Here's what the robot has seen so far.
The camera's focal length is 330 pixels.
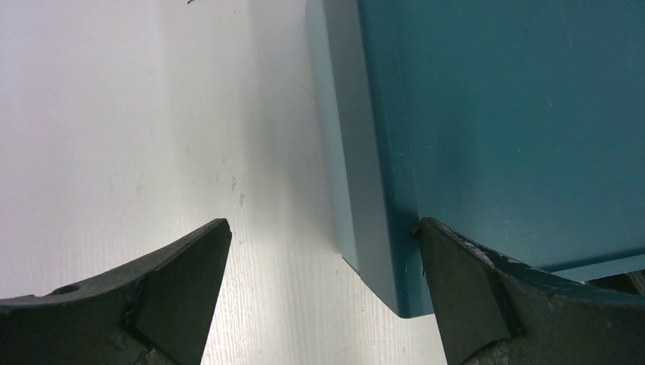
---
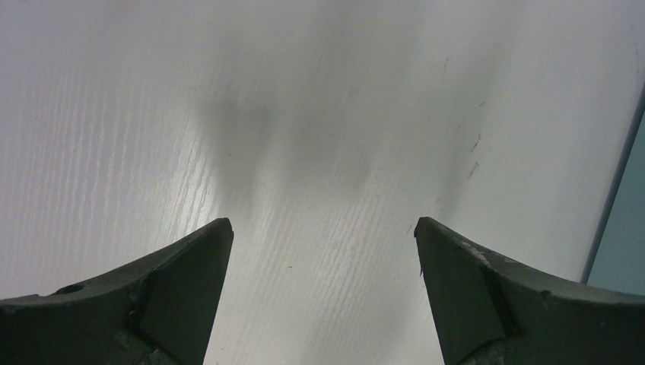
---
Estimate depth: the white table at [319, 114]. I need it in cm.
17.5 centimeters
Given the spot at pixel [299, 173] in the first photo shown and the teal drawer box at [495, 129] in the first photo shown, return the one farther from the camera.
the spot at pixel [299, 173] in the first photo shown
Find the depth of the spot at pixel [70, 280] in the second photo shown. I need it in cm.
18.0 centimeters
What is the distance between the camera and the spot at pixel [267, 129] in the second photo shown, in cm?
17.3 centimeters
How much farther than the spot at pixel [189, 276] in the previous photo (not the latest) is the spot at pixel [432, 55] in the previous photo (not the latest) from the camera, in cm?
5.5 centimeters
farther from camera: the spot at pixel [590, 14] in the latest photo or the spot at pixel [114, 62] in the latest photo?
the spot at pixel [590, 14] in the latest photo
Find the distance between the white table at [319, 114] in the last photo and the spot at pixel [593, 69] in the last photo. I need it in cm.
16.5 centimeters
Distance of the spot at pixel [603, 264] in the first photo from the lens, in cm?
16.7 centimeters
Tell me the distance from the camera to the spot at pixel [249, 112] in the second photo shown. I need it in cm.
16.9 centimeters
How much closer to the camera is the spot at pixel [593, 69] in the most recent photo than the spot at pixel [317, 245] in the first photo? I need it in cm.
11.4 centimeters
